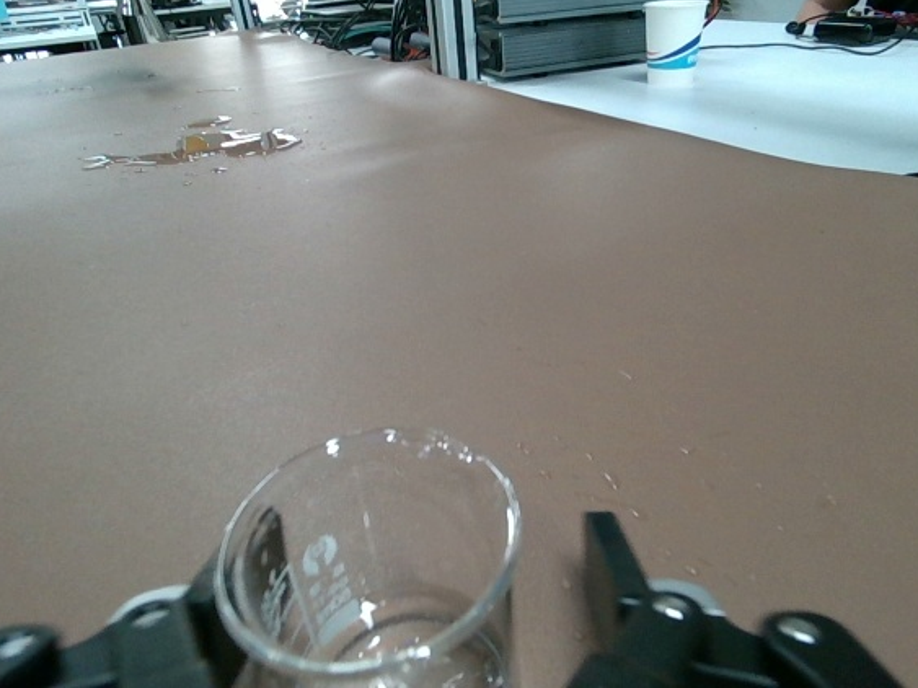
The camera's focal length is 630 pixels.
The gripper tips — how far from the cup at pixel (366, 564)?
Answer: 1.9 centimeters
